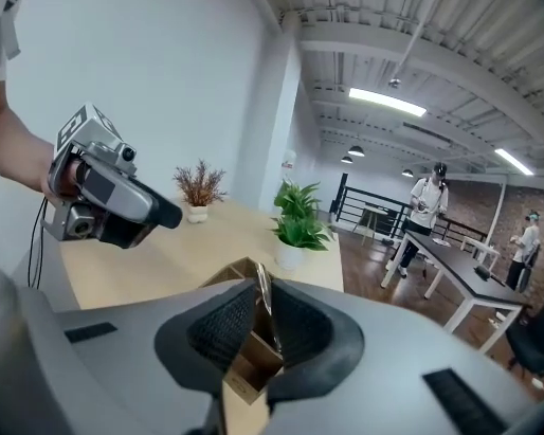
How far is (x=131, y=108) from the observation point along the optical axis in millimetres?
489

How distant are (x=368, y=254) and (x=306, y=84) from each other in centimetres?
354.0

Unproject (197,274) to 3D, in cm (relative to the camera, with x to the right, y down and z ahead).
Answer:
(-20.2, 16.0, 40.6)

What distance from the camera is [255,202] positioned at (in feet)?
5.555

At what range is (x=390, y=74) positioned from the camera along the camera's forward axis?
160.5 cm

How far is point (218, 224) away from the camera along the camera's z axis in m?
0.731

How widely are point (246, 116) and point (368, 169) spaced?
469.7 centimetres

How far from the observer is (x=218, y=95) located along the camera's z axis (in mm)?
959

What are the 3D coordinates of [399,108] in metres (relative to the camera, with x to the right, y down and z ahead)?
(1.882, -1.512, 1.669)

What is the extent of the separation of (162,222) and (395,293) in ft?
7.663

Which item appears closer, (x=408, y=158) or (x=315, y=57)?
(x=315, y=57)

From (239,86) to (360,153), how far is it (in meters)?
3.979

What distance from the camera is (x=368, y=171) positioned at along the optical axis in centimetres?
461.5

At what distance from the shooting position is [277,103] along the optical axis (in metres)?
1.351

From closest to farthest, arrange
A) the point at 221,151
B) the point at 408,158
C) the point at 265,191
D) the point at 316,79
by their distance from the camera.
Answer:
the point at 221,151, the point at 265,191, the point at 316,79, the point at 408,158

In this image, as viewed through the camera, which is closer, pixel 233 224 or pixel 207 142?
pixel 233 224

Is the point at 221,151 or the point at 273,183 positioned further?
the point at 273,183

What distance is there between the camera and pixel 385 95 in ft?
5.161

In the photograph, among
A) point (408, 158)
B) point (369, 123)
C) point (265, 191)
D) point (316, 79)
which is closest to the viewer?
point (265, 191)

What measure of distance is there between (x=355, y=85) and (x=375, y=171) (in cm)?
308.7

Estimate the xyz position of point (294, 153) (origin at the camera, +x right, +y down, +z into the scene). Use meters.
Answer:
(0.350, -0.946, 2.274)

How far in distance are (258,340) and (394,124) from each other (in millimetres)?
5045

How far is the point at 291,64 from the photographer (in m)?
1.290
